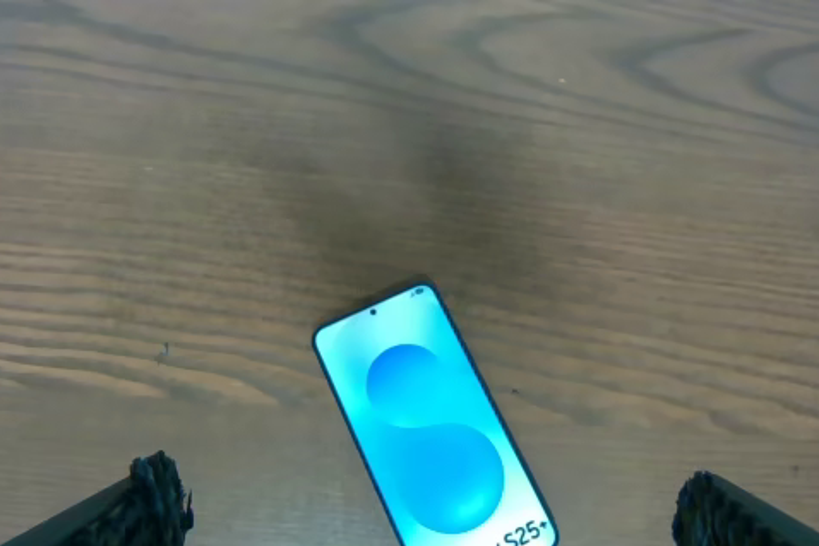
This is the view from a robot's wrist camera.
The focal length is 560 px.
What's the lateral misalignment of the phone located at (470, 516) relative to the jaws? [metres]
Right by 0.02 metres

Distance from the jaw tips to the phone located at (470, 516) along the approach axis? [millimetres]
136 millimetres

